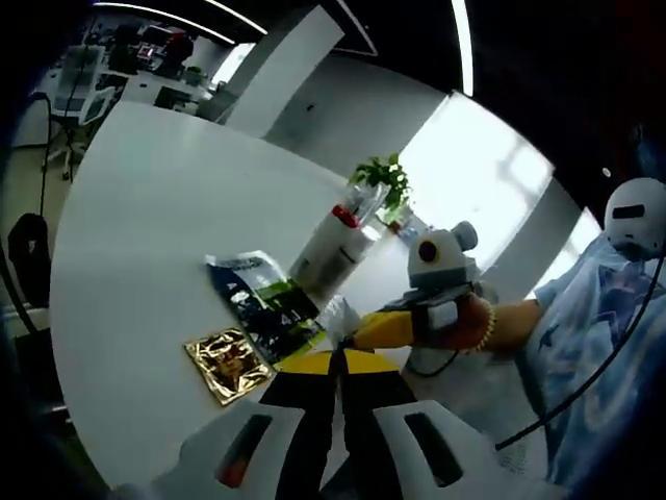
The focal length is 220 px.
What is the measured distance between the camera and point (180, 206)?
0.894 ft

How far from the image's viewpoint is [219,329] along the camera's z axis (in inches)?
7.19

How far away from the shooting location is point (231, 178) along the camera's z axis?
0.467 metres

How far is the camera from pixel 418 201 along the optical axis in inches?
98.73

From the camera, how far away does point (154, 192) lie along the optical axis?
24.9 cm

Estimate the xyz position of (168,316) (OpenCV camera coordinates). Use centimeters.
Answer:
(-15.5, 6.1, 15.2)

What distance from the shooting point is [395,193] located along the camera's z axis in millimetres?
1291

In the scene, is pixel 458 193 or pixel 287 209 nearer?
pixel 287 209

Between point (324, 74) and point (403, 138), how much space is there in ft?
6.234

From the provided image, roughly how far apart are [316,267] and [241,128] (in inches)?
114.74

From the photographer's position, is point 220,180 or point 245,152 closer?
point 220,180

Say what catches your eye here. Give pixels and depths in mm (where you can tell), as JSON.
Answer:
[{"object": "small square gold foil packet", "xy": [227, 359], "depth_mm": 164}, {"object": "round white table", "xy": [135, 229]}]

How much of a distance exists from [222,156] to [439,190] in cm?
246.4

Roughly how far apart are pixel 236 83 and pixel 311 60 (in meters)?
1.065

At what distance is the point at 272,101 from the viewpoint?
2374 millimetres

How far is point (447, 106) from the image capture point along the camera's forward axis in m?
2.199

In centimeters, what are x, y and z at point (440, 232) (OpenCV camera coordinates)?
(11.4, -1.9, 22.3)

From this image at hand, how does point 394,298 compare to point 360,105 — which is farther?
point 360,105
